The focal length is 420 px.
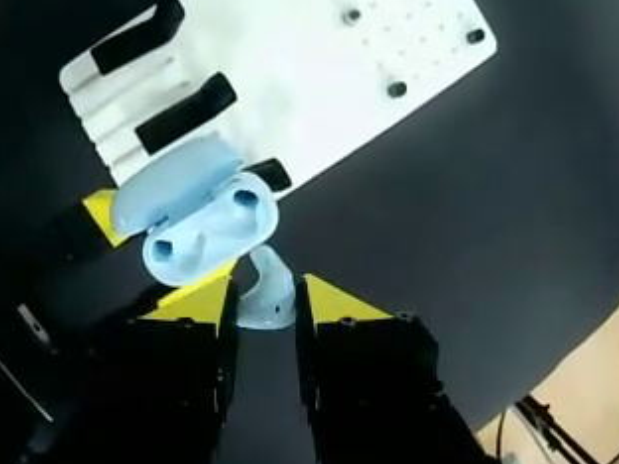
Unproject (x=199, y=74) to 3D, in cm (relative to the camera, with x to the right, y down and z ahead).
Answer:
(-7.3, -10.3, 25.7)

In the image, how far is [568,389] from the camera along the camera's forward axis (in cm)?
78.3

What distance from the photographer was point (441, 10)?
27.1cm

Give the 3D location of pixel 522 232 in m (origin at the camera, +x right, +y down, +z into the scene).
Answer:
(0.184, 0.010, 0.333)

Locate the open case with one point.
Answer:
[197, 221]

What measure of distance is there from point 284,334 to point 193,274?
19.2 cm

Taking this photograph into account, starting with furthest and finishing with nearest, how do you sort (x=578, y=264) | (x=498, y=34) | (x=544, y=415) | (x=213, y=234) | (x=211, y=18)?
(x=544, y=415), (x=578, y=264), (x=498, y=34), (x=211, y=18), (x=213, y=234)

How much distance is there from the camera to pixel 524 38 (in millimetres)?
292

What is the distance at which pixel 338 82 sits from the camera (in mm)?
273

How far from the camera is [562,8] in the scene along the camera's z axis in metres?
0.291

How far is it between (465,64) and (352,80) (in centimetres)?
9.2

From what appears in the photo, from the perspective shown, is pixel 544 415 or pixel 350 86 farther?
pixel 544 415

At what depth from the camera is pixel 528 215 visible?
33.0 centimetres

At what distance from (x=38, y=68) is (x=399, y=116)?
26.8 cm

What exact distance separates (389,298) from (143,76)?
24.4 cm

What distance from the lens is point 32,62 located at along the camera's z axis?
9.48 inches

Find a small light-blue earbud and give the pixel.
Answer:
(262,284)

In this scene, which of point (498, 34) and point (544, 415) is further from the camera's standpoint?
point (544, 415)

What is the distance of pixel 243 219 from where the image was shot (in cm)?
13.8
